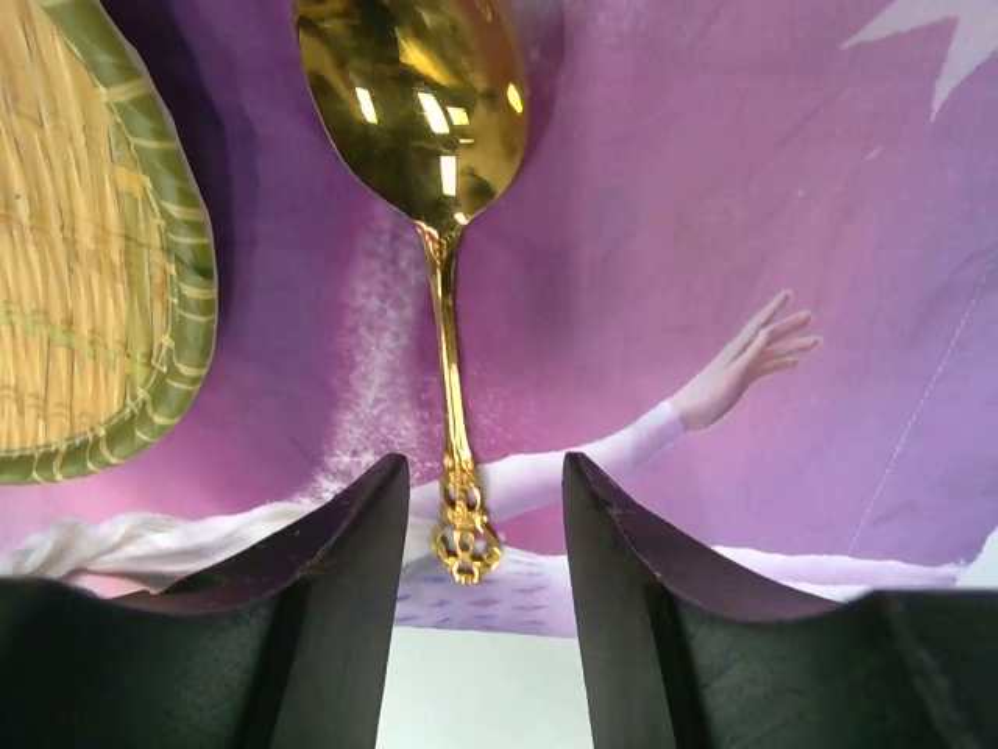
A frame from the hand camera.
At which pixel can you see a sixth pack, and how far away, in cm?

I can't spot any sixth pack.

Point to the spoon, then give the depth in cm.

(x=421, y=110), 11.6 centimetres

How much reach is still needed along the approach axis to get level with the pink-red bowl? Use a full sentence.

I'd need a view that shows the pink-red bowl, and this one doesn't.

